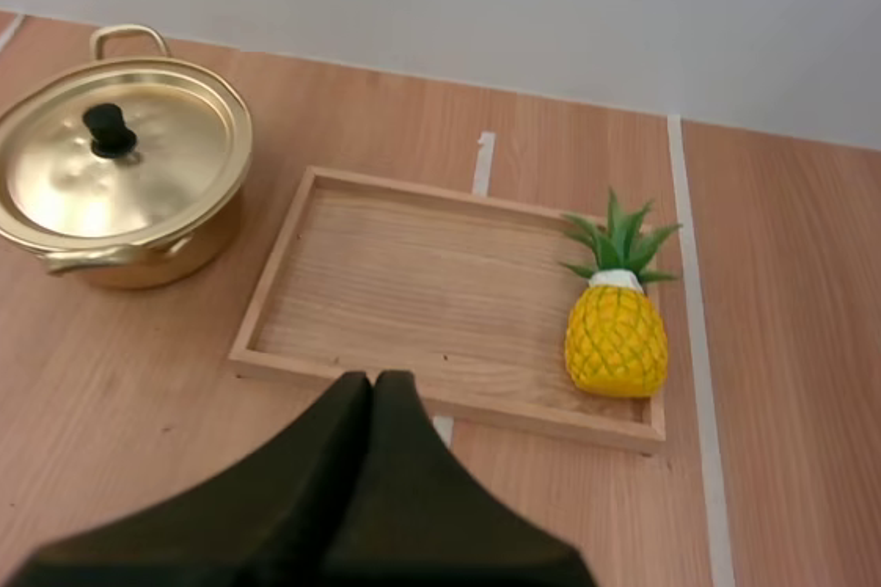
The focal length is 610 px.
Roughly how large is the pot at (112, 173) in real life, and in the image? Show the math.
Physical size ~ 16.6 cm
Edge pixels: (30, 94), (224, 244)
Apparent size = sqrt((224 - 30)**2 + (244 - 94)**2) = 245 px
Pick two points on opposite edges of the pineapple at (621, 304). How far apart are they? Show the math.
Physical size ~ 12.1 cm
Edge pixels: (621, 207), (621, 396)
Apparent size = 396 - 207 = 189 px
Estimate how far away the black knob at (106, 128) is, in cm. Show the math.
Physical size ~ 3.3 cm
Edge pixels: (95, 105), (120, 156)
Apparent size = sqrt((120 - 95)**2 + (156 - 105)**2) = 57 px
Depth = focal length * physical size / apparent size = 610 * 3.3 / 57 = 35.3 cm
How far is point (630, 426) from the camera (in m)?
0.36
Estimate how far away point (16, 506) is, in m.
0.33
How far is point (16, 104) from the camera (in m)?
0.41
